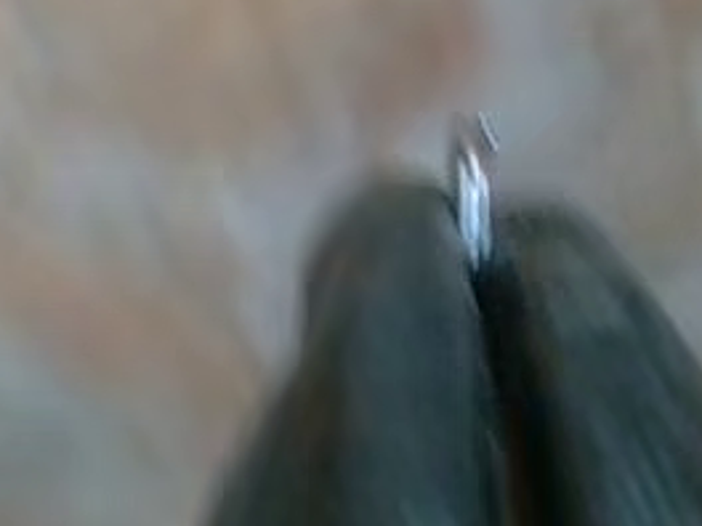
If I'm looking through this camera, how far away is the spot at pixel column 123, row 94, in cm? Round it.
18 centimeters
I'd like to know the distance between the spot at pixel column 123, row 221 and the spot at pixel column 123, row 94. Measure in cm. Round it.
2 centimeters
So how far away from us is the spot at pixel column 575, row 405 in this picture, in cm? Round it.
6 centimeters
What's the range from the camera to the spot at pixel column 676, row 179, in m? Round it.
0.24 meters
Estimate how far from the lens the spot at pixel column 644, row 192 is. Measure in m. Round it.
0.24 meters
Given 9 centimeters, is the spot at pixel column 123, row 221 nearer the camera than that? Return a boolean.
False
